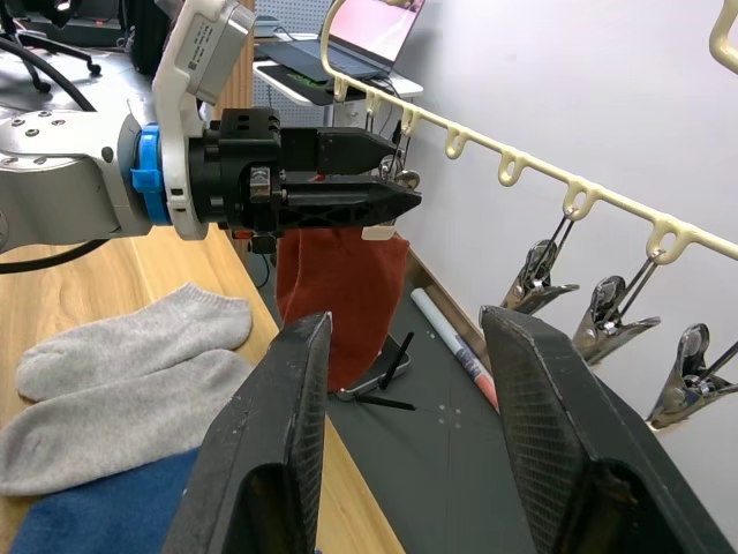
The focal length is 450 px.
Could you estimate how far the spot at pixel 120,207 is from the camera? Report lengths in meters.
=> ~0.213 meters
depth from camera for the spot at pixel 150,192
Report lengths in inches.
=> ~8.5 inches
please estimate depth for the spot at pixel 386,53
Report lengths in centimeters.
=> ~124.4 centimeters
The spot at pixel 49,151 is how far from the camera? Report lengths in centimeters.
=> ~19.2 centimeters
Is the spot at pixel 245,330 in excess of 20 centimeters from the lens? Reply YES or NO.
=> YES
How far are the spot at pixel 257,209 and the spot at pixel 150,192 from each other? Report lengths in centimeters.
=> ~5.1 centimeters
